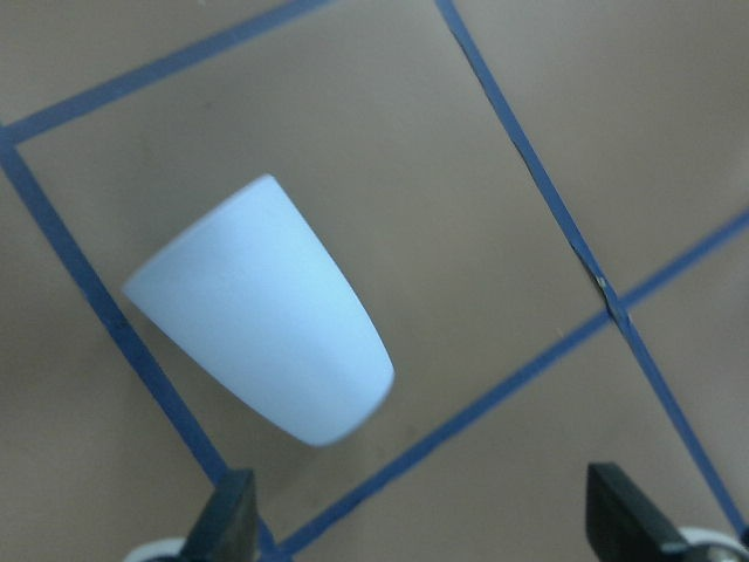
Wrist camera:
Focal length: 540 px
Give the horizontal offset in the image from the fingertips to the cup near (246, 289). (Unit: cm) No need to be exact. Answer: 6 centimeters left.
Tool tip moves 10 centimeters along its heading. Still short of the cup near (246, 289) afterwards? Yes or no? Answer: No.
How far above or below the gripper's pointing line is the cup near (246, 289) in the wrist camera image, in cm? No need to be exact. Answer: 5 centimeters up.
